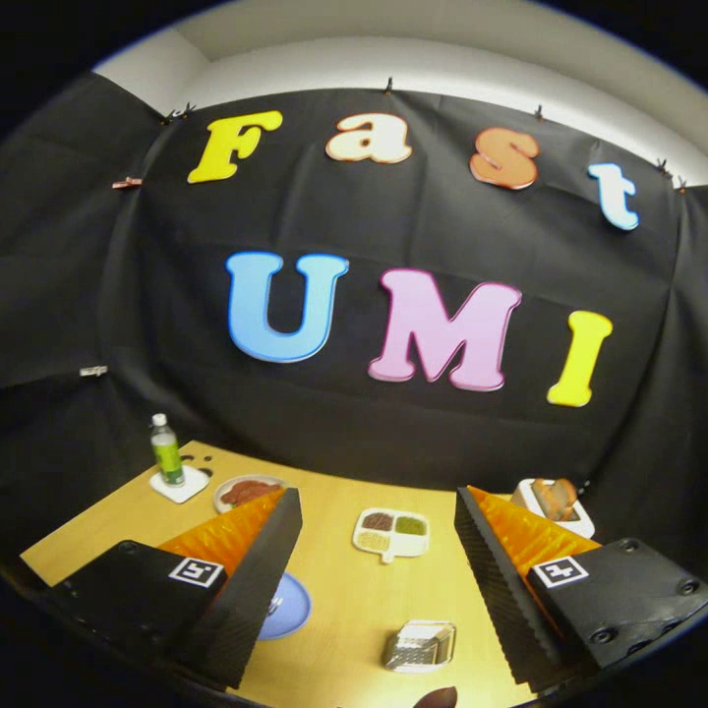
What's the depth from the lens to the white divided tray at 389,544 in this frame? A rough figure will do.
It's 56 cm away.
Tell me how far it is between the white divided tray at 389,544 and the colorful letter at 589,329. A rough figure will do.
About 79 cm.
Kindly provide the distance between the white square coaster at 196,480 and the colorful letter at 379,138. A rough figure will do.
Roughly 113 cm in a straight line.
